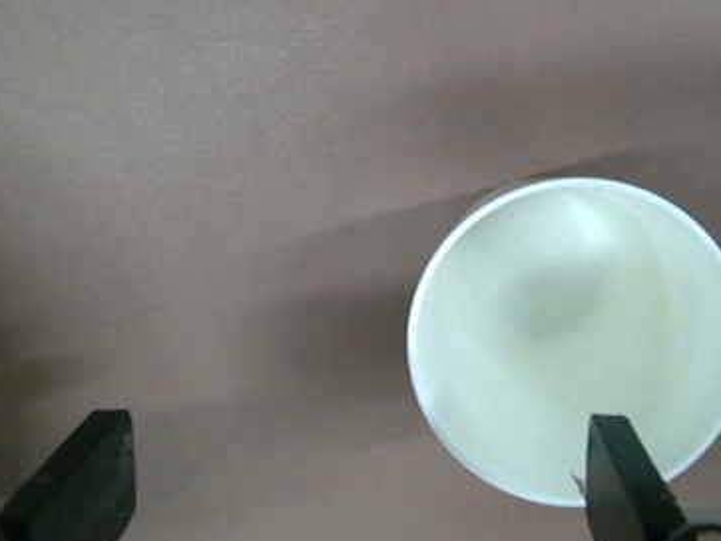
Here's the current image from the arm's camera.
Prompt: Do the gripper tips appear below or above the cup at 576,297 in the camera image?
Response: The gripper tips appear below the cup at 576,297 in the camera image.

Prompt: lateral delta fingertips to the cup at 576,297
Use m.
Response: 0.065 meters right.

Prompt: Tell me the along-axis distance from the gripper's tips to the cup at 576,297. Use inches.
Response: Still 3.6 inches.

